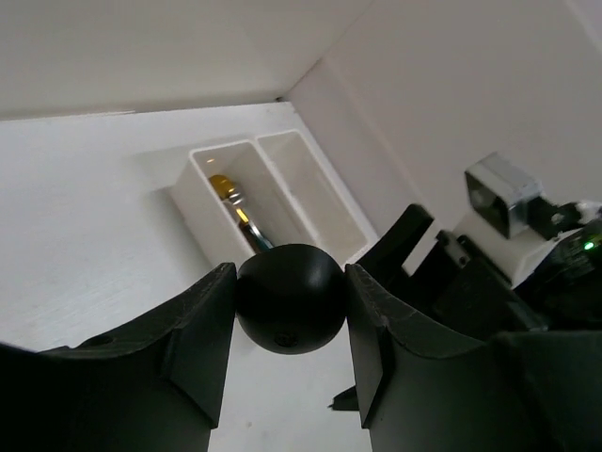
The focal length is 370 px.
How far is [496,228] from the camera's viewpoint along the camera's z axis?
23.9cm

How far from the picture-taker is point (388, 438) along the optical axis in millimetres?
81

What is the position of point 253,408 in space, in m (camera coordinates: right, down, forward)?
(-0.068, 0.240, 0.497)

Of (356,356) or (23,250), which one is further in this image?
(23,250)

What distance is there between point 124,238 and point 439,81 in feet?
2.176

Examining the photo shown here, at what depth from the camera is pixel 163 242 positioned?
0.520m

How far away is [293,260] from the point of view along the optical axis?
0.138 m

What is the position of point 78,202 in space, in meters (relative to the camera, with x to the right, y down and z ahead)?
(-0.287, -0.036, 0.465)

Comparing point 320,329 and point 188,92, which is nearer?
point 320,329

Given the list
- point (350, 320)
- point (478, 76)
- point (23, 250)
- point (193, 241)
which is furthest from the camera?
point (478, 76)

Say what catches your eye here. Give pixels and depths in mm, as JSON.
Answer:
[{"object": "black spoon", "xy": [288, 299], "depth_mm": 131}]

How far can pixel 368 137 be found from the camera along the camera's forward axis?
87.0 cm

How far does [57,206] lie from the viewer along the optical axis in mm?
446

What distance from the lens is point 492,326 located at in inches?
8.46

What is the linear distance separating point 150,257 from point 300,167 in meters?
0.355

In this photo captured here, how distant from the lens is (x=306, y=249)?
0.470 ft

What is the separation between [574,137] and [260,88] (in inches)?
24.86

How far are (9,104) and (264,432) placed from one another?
521 millimetres
